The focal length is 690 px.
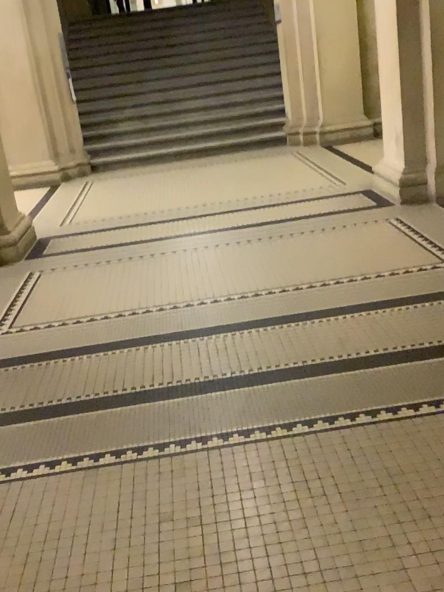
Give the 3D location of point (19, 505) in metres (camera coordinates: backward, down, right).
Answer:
(-2.37, 0.70, -0.68)

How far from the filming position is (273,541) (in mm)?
2060

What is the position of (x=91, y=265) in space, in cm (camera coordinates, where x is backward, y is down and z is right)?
(-490, -22, -93)

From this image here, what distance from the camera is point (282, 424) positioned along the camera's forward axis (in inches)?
104

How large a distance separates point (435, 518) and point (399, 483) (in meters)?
0.19

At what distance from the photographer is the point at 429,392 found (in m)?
2.72

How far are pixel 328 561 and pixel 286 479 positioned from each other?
1.28ft

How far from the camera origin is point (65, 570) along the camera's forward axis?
6.71 feet

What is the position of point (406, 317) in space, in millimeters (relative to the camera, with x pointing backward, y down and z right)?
(-3377, 103, 893)

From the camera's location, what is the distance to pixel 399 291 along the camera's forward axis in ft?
12.2

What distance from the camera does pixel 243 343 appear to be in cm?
336

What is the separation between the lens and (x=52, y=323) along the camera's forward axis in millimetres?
3913

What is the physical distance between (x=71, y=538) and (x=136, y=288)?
230 centimetres

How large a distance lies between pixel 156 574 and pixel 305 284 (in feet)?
7.53

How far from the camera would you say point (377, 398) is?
8.92 feet

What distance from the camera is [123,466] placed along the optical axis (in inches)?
99.3

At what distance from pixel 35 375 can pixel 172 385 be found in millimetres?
721
